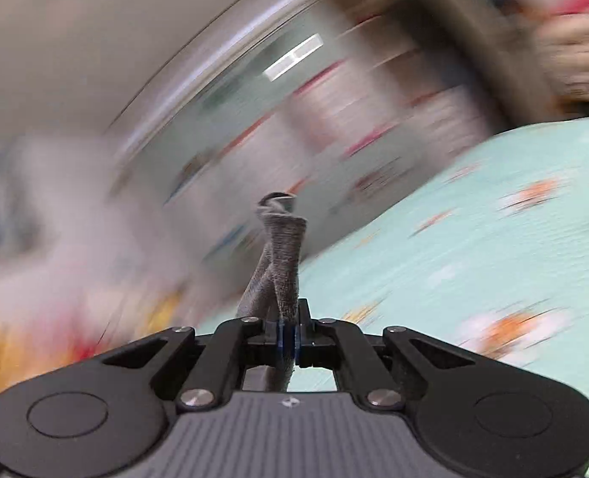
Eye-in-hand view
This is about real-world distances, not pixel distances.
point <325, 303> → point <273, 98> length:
6.1 ft.
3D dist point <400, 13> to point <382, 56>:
3.1 ft.
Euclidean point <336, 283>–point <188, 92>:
7.0 ft.
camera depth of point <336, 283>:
3.1 ft.
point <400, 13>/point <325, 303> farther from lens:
Point <400, 13>.
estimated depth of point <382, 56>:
7.2 ft.
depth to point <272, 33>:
6.7 ft.
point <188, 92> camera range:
7.5 ft.
